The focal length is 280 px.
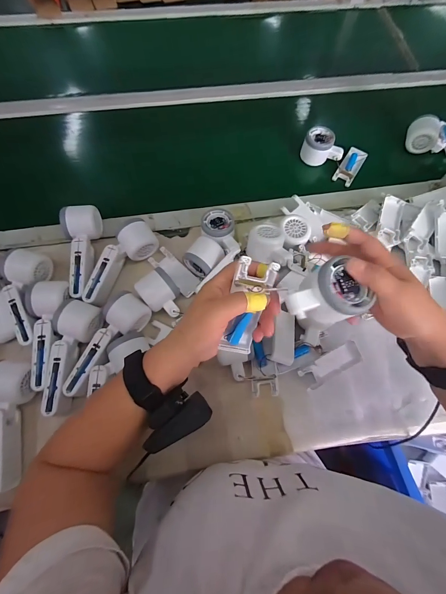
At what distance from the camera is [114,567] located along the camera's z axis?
8.43 inches

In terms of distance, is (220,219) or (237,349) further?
(220,219)

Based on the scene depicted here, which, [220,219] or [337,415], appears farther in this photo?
[220,219]

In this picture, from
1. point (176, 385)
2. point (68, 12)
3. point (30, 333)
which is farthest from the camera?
point (68, 12)

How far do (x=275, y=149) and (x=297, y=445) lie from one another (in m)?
0.58

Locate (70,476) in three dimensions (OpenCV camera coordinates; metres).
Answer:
(-0.156, 0.184, 0.286)

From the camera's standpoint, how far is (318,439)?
0.42 metres

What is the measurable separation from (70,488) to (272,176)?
645mm

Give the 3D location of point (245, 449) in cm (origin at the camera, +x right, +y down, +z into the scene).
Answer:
(3.4, 22.3, 40.6)

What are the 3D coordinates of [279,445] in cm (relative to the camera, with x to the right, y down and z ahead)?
(8.3, 21.7, 40.8)

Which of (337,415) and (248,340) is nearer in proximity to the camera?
(248,340)

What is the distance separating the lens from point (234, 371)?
421mm

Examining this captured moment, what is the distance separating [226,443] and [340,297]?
0.28 m

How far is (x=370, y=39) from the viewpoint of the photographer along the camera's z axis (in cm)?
79.9

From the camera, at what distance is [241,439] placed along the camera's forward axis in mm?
411

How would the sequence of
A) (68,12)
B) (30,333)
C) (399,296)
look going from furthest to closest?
(68,12) > (30,333) > (399,296)

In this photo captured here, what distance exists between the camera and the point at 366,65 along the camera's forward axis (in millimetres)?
824

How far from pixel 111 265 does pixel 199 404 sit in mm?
292

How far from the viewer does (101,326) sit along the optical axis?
451 millimetres

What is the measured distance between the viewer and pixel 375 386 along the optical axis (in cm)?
43.8

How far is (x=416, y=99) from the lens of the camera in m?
0.62

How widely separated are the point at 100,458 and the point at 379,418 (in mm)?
389

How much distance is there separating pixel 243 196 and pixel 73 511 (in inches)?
24.17
